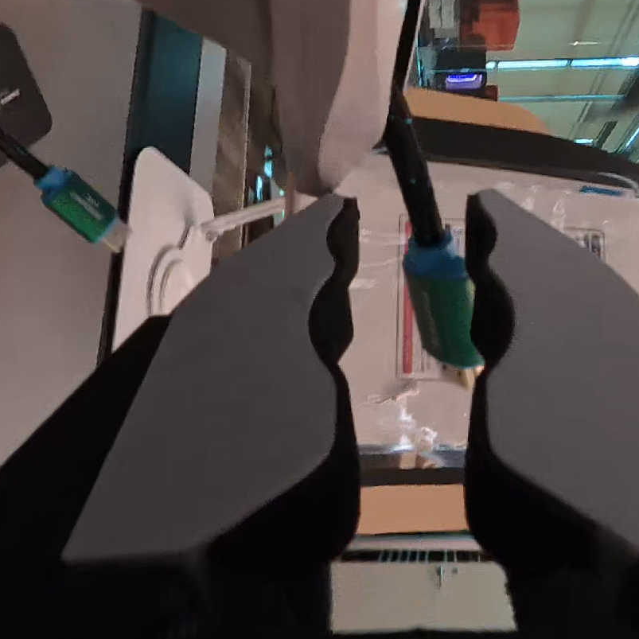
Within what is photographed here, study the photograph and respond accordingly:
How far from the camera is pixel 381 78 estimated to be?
4.04 inches

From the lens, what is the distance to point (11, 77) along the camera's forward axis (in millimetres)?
337

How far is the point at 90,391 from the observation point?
0.089 meters

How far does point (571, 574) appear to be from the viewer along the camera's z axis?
6.2 cm

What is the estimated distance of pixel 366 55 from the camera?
9.5 centimetres

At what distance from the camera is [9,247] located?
0.384 meters

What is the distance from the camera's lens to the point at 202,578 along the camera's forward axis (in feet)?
0.227
